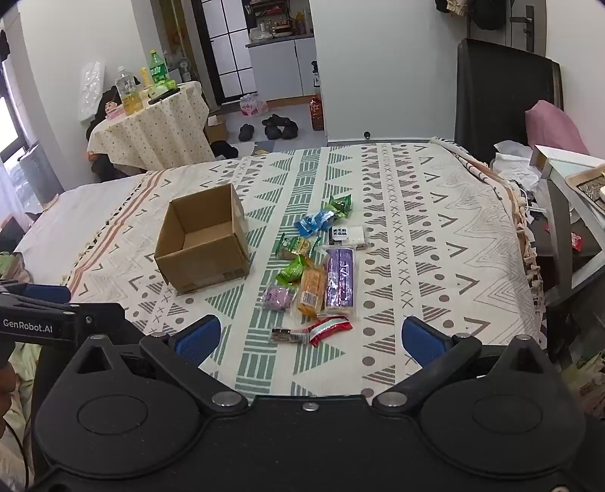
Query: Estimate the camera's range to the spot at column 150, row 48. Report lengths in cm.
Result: That's 133.9 cm.
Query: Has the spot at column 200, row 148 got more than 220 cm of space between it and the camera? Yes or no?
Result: no
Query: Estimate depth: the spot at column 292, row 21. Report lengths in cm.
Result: I'd estimate 231.6 cm.
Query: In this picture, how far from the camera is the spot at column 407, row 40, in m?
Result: Approximately 1.209 m.
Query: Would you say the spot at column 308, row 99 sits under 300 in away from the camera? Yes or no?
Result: yes
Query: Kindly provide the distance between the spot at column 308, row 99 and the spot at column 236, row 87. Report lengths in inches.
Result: Roughly 43.3 in in a straight line.
